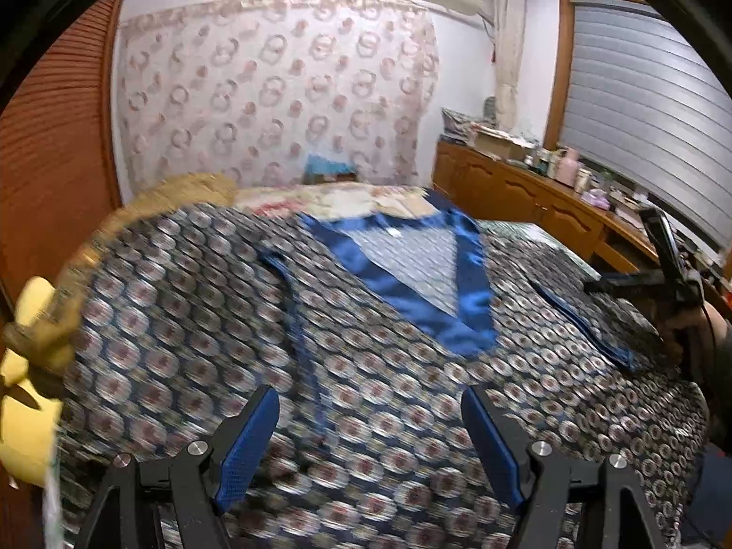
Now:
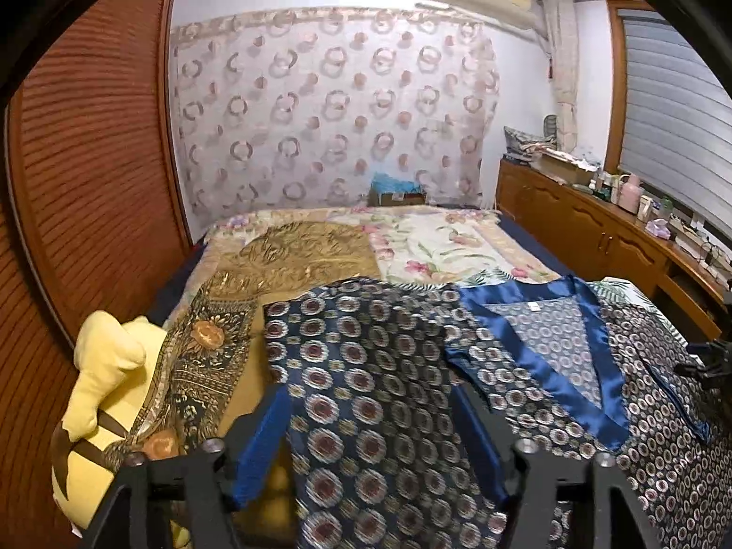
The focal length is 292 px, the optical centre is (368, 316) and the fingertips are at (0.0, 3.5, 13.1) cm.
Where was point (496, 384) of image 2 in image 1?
[316, 285]
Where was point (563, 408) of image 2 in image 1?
[399, 312]
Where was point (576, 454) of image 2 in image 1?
[405, 354]
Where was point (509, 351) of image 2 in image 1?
[346, 263]
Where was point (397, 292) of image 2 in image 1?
[232, 214]
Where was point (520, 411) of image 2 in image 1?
[340, 310]
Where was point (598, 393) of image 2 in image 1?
[453, 303]
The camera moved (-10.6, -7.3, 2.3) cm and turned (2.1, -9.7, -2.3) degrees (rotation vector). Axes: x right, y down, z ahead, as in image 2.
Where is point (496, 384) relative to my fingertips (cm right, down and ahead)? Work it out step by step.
Same point in image 1: (316, 285)
Lens distortion: too large to triangulate
Depth ~ 21.9 cm
Right of the camera ~ 10.5 cm
Down from the camera ~ 5.6 cm
From the fingertips = (right, down, depth) - fingertips = (10.5, 5.6, 21.9) - (0.0, 3.5, 13.1) = (10.5, 2.1, 8.8) cm
Would the fingertips close on that exact spot? no
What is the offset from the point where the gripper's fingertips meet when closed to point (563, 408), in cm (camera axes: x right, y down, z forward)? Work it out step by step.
Same point in image 1: (399, 312)
Lens distortion: too large to triangulate
Depth ~ 20.0 cm
Right of the camera ~ 16.8 cm
Down from the camera ~ 7.9 cm
From the fingertips = (right, down, depth) - fingertips = (16.8, 7.9, 20.0) - (0.0, 3.5, 13.1) = (16.8, 4.4, 6.9) cm
Would the fingertips close on that exact spot? no
